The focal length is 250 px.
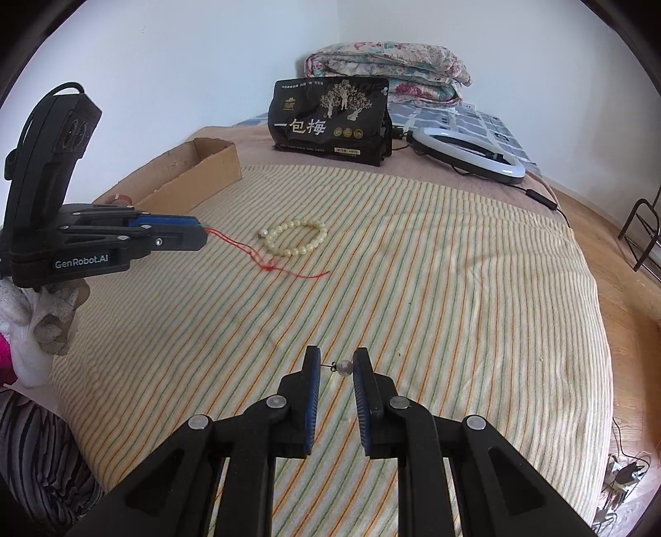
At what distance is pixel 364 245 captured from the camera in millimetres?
252

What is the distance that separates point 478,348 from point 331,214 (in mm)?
208

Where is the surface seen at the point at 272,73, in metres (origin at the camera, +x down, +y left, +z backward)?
(-0.907, 0.252, -0.773)

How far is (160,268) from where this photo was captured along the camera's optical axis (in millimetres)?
245

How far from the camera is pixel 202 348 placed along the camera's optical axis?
18.5 cm

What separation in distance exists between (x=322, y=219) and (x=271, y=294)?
113mm

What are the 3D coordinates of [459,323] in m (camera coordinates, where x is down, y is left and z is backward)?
(0.030, -0.105, -0.190)

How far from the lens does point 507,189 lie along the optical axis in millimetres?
343

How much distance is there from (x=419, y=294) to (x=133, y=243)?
216 mm

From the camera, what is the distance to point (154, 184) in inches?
14.51

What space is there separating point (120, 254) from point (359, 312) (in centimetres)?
17.3

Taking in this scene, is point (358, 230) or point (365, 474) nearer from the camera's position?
point (365, 474)

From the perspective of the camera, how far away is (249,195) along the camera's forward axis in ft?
1.08

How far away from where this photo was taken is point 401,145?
451 millimetres

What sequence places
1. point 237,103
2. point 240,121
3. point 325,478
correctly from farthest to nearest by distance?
1. point 240,121
2. point 237,103
3. point 325,478

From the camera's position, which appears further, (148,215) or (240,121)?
(240,121)

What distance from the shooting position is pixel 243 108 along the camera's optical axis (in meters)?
0.75
